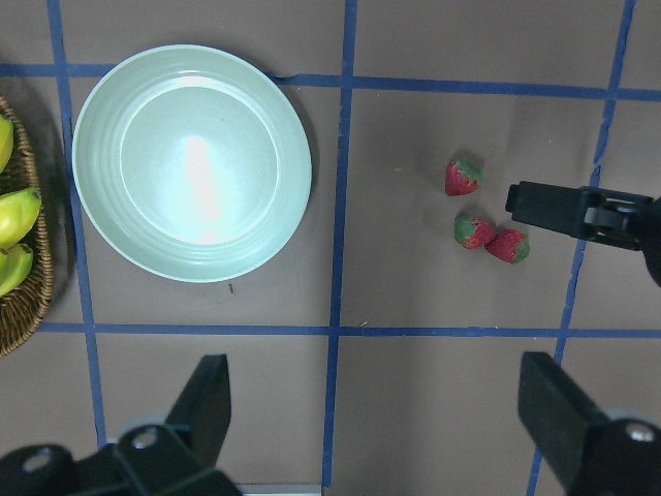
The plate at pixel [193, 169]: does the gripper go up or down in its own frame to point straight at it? It's up in the gripper's frame.
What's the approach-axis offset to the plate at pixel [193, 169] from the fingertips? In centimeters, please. Still 27.5 cm.
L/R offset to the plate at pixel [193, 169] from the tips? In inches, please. Should be 5.7 in left.
